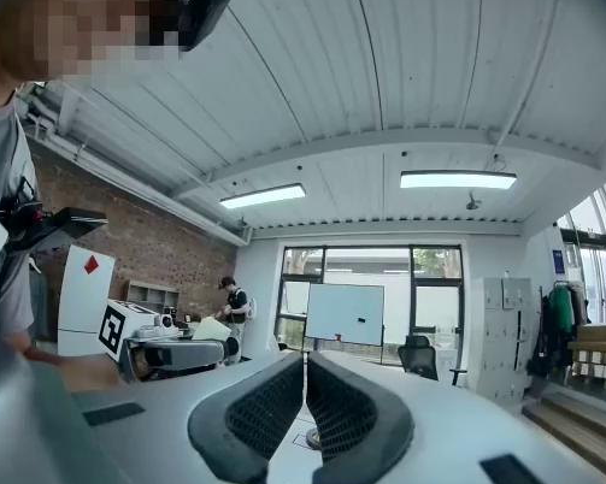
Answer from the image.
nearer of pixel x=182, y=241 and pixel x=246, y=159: pixel x=246, y=159
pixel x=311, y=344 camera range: 3.19m
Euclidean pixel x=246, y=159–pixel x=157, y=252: 2.05m
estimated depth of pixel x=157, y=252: 2.48m
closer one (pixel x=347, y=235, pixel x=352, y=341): pixel x=352, y=341
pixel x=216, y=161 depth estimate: 2.14m
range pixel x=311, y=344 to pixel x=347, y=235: 2.27m
